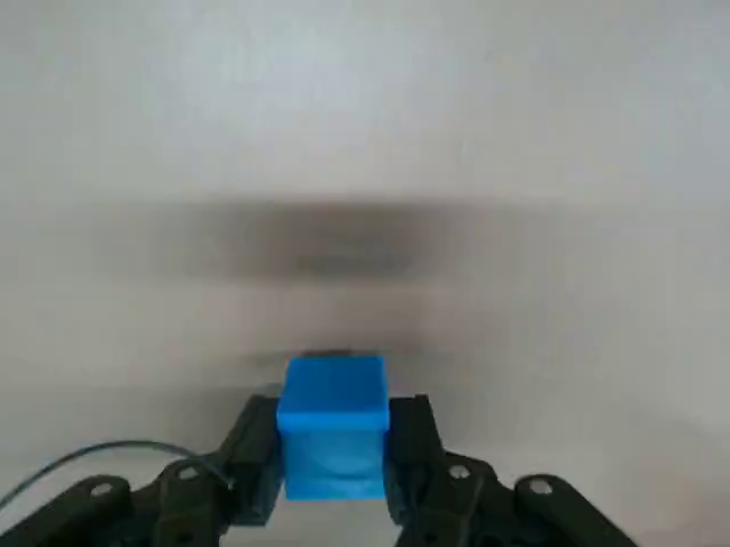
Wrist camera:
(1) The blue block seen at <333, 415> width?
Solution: Approximately 3.1 cm.
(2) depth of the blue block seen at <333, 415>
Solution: It's about 12.5 cm away.
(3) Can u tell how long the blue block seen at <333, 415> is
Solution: About 4.5 cm.
